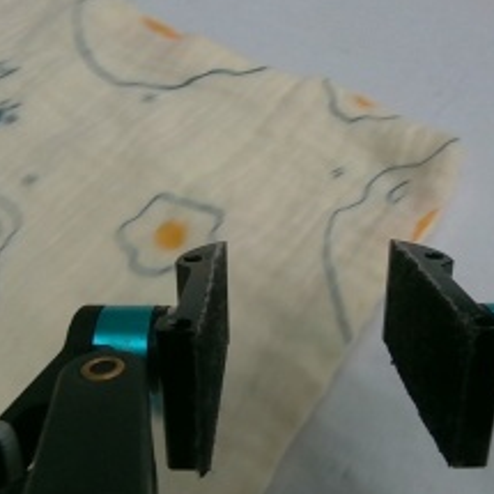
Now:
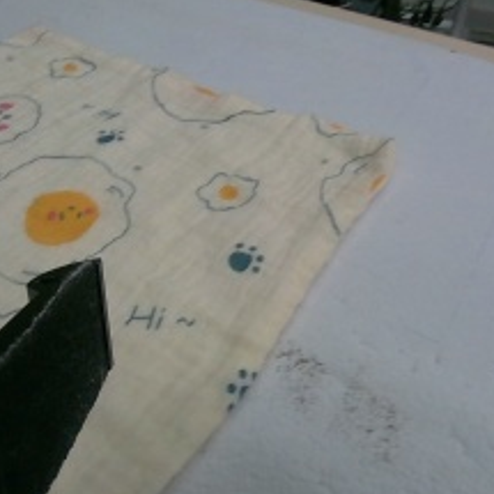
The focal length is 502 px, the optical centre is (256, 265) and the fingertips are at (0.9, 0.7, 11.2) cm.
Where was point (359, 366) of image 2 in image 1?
out of view
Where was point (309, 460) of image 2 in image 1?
out of view
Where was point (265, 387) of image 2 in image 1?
out of view
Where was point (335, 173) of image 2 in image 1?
[354, 199]
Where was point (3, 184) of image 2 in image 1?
out of view
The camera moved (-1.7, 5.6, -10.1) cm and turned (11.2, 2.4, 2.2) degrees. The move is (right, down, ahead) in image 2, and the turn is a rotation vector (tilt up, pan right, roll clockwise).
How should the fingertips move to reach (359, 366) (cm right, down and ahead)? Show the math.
Match in image 1: out of view, so can't triangulate
Estimated depth ~ 18.1 cm
Right of the camera = (x - centre x) * depth / focal length = (359 - 256) * 18.1 / 502 = 3.7 cm
Down from the camera = (y - centre y) * depth / focal length = (366 - 265) * 18.1 / 502 = 3.6 cm
From the fingertips = (right, down, depth) - fingertips = (3.7, 3.6, 18.1) - (0.9, 0.7, 11.2) = (2.8, 2.9, 6.9) cm
Between the fingers? no
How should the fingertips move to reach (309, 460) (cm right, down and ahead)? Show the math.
Match in image 1: out of view, so can't triangulate
Estimated depth ~ 15.8 cm
Right of the camera = (x - centre x) * depth / focal length = (309 - 256) * 15.8 / 502 = 1.7 cm
Down from the camera = (y - centre y) * depth / focal length = (460 - 265) * 15.8 / 502 = 6.1 cm
From the fingertips = (right, down, depth) - fingertips = (1.7, 6.1, 15.8) - (0.9, 0.7, 11.2) = (0.8, 5.4, 4.6) cm
Between the fingers? no
